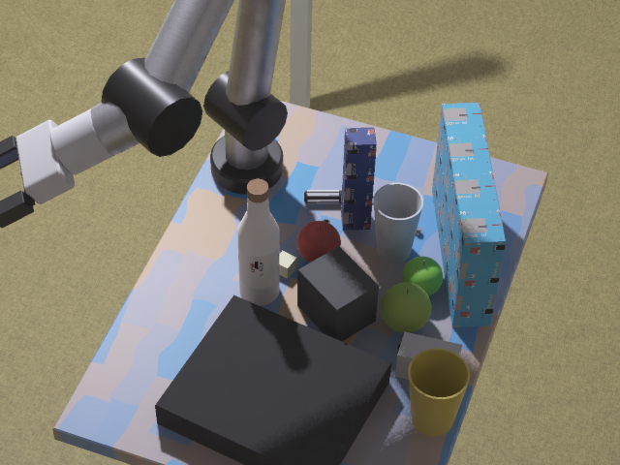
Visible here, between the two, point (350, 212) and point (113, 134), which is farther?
point (350, 212)

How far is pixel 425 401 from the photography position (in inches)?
76.62

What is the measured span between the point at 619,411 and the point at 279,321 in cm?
130.1

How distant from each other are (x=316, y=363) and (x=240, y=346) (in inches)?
4.36

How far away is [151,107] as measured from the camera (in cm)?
180.3

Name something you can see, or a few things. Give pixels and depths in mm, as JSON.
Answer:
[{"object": "cup", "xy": [436, 381], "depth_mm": 2027}]

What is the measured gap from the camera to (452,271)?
6.956 ft

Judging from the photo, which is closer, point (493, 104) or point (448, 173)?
point (448, 173)

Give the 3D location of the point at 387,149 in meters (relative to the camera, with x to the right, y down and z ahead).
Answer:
(0.126, -0.136, 2.381)

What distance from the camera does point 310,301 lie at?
2.12 meters

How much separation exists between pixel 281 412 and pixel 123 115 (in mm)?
467

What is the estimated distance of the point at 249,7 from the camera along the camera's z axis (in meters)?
2.08

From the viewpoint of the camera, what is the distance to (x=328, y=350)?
2.06 metres

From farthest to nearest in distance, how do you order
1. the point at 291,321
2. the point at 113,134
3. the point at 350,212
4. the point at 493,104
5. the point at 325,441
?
the point at 493,104 > the point at 350,212 > the point at 291,321 > the point at 325,441 > the point at 113,134

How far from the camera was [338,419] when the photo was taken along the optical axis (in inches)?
78.07

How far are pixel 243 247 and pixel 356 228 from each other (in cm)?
25.2

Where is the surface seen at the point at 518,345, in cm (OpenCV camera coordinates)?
(46.8, 25.3, 325.7)

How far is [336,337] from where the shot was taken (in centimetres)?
210.7
